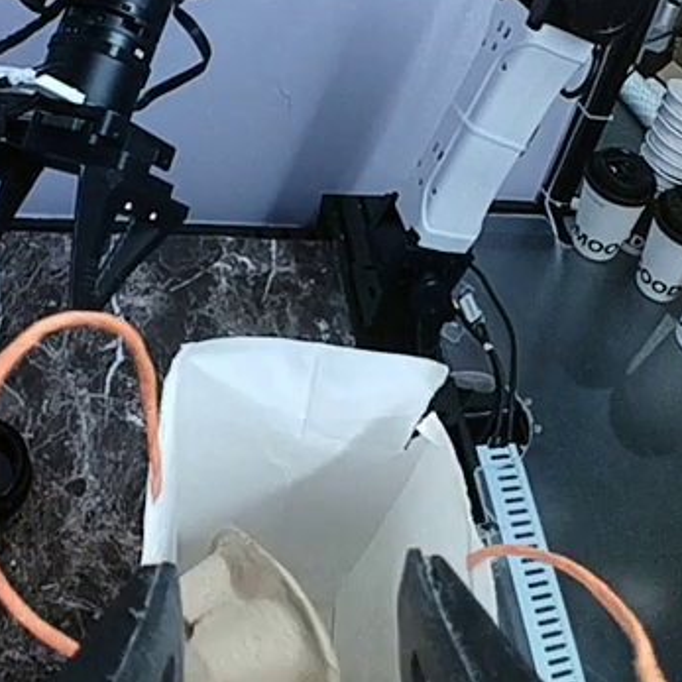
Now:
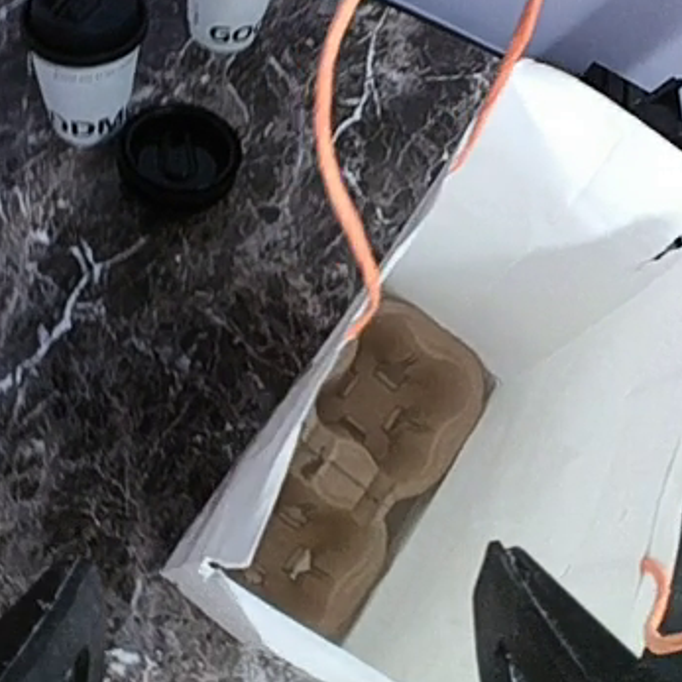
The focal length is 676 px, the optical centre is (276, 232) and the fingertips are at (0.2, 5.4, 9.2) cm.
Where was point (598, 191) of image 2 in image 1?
[318, 418]
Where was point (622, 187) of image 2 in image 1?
[340, 406]
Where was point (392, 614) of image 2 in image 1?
out of view
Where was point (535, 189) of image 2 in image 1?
[261, 437]
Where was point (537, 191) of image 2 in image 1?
[264, 438]
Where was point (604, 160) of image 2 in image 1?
[309, 391]
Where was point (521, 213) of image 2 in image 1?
[261, 459]
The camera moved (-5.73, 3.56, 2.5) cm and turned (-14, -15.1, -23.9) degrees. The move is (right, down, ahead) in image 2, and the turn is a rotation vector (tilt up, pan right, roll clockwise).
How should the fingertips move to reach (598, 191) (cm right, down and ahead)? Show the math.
Same point in image 1: (318, 418)
Lens distortion: too large to triangulate
Depth by eye ≈ 26.7 cm
Right of the camera ≈ 13.8 cm
Down from the camera ≈ -1.7 cm
Offset = (right, down, depth) - fingertips = (13.8, -1.7, 26.7) - (0.2, 5.4, 9.2) = (13.6, -7.1, 17.5) cm
Between the fingers? no
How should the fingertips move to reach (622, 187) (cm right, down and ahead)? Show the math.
Same point in image 1: (340, 406)
Lens distortion: too large to triangulate
Depth by eye ≈ 26.0 cm
Right of the camera ≈ 14.6 cm
Down from the camera ≈ -1.9 cm
Offset = (right, down, depth) - fingertips = (14.6, -1.9, 26.0) - (0.2, 5.4, 9.2) = (14.4, -7.3, 16.8) cm
Between the fingers? no
